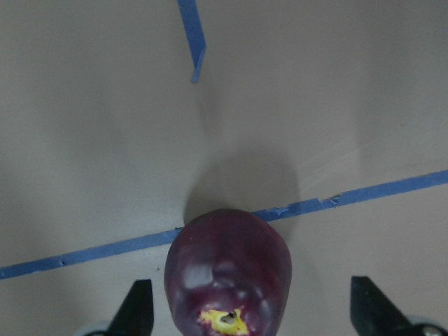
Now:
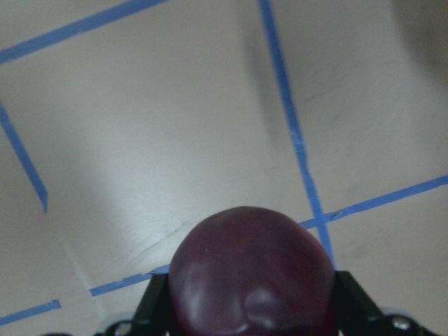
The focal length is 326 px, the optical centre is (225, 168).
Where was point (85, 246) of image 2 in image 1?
[243, 148]
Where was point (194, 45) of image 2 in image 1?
out of view
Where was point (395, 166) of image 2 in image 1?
out of view
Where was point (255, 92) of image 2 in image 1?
out of view
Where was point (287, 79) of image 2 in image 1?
out of view
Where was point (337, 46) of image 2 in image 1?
out of view
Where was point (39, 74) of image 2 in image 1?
out of view
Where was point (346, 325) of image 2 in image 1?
on the gripper
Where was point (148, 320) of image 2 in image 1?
on the gripper
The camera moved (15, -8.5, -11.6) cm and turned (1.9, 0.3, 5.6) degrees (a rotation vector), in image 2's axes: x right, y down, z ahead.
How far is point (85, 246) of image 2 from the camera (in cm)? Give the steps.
Same point in image 1: (243, 148)
Lens distortion: small
Without the rotation = (243, 148) rotated by (-1.9, -0.3, -5.6) degrees = (240, 157)
Shift in x = 240 - 85 = 155 px
Pixels from centre = 240 - 225 = 15 px
Depth = (focal length × move right - pixels from centre × move ahead) / shift = (326 × 15 - 15 × (-11.6)) / 155 = (4890 - (-174)) / 155 = 5064 / 155 = 32.7 cm
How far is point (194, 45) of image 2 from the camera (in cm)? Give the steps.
Same point in image 1: out of view, so can't triangulate
Depth ≈ 27.2 cm
